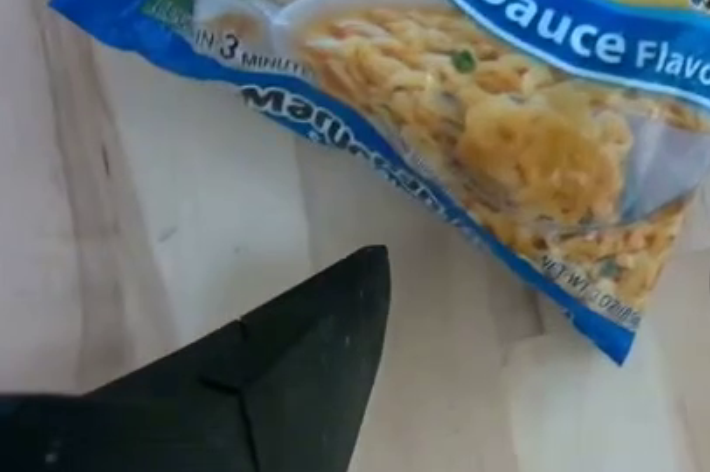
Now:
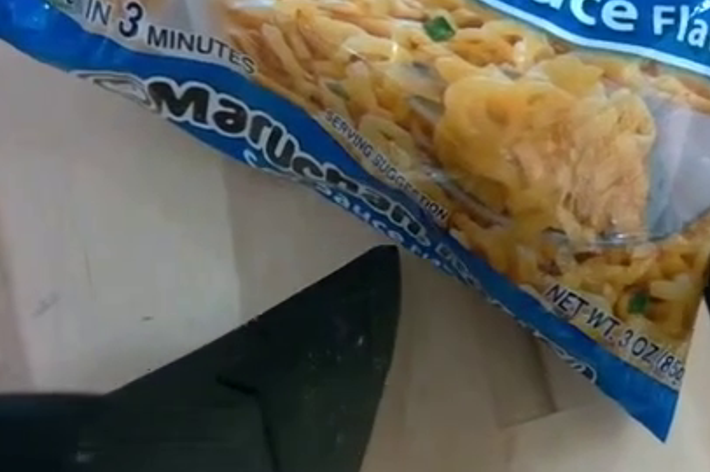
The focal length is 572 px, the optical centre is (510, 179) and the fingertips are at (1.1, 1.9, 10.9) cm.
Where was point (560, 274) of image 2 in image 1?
[548, 248]
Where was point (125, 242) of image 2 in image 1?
[223, 193]
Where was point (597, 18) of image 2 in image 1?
[591, 51]
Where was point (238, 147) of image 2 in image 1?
[305, 129]
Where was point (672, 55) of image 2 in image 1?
[650, 82]
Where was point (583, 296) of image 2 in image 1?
[564, 264]
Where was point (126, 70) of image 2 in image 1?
[226, 80]
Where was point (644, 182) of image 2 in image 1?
[619, 181]
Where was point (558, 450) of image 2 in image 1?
[544, 361]
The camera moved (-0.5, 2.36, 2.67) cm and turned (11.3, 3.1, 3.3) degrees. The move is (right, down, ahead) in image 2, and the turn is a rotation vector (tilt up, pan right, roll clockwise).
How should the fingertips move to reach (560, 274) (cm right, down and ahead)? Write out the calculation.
Same point in image 1: (548, 248)
Lens distortion: small
Corrected for the turn = (548, 248) rotated by (-11.3, -3.1, -3.3) degrees = (525, 365)
Disparity in y = 365 − 274 = 91 px
Pixels from centre = 365 − 179 = 186 px
Depth = (focal length × move down − pixels from centre × move ahead) / disparity = (572 × 2.36 − 186 × 2.67) / 91 = (1349.92 − 496.62) / 91 = 853.3 / 91 = 9.4 cm
Right of the camera = (x − centre x) × depth / focal length = (560 − 510) × 9.4 / 572 = 0.8 cm
Down from the camera = (y − centre y) × depth / focal length = (274 − 179) × 9.4 / 572 = 1.6 cm
From the fingertips = (right, down, depth) − fingertips = (0.8, 1.6, 9.4) − (1.1, 1.9, 10.9) = (-0.3, -0.3, -1.5) cm
Is that point where the fingertips would close? yes
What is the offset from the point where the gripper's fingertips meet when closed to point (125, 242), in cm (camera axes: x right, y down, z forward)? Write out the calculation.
Same point in image 1: (223, 193)
Lens distortion: small
Corrected for the turn = (223, 193) rotated by (-11.3, -3.1, -3.3) degrees = (179, 329)
Disparity in y = 329 − 242 = 87 px
Pixels from centre = 329 − 179 = 150 px
Depth = (focal length × move down − pixels from centre × move ahead) / disparity = (572 × 2.36 − 150 × 2.67) / 87 = (1349.92 − 400.5) / 87 = 949.42 / 87 = 10.9 cm
Right of the camera = (x − centre x) × depth / focal length = (125 − 510) × 10.9 / 572 = -7.3 cm
Down from the camera = (y − centre y) × depth / focal length = (242 − 179) × 10.9 / 572 = 1.2 cm
From the fingertips = (right, down, depth) − fingertips = (-7.3, 1.2, 10.9) − (1.1, 1.9, 10.9) = (-8.4, -0.7, 0.0) cm
Is that point where the fingertips would close? no
